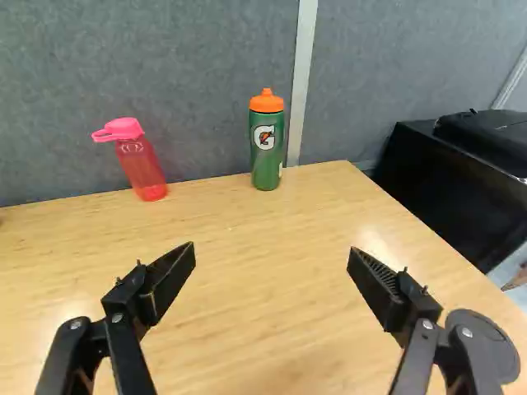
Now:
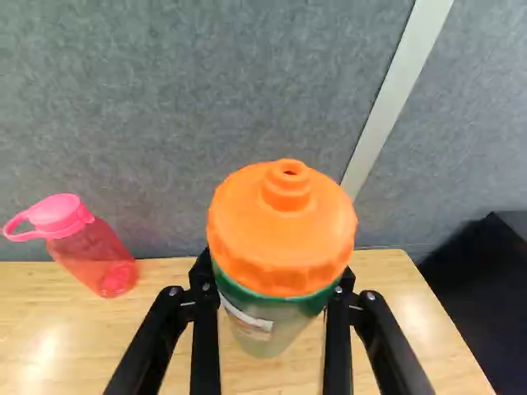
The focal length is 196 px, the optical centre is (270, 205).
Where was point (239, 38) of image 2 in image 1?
[216, 16]
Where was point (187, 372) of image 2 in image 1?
[216, 221]
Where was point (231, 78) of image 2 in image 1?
[215, 39]
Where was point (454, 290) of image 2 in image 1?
[391, 188]
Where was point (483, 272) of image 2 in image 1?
[403, 165]
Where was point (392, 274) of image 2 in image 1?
[339, 171]
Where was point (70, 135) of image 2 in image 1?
[122, 83]
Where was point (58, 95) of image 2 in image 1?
[119, 56]
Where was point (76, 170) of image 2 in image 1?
[123, 111]
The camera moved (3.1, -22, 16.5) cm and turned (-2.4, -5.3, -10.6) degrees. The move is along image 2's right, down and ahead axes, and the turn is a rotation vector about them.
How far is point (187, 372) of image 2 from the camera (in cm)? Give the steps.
Same point in image 1: (216, 221)
Lens distortion: small
Corrected for the turn = (216, 221) rotated by (2.4, 5.3, 10.6) degrees = (234, 204)
Disparity in y = 204 − 372 = -168 px
Pixels from centre = 204 − 205 = -1 px
Depth = (focal length × move down − pixels from centre × move ahead) / disparity = (196 × (-22) − (-1) × 16.5) / (-168) = (-4312 − (-16.5)) / (-168) = -4295.5 / (-168) = 25.6 cm
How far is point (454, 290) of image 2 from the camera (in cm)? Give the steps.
Same point in image 1: (391, 188)
Lens distortion: too large to triangulate
Estimated depth ≈ 48.9 cm
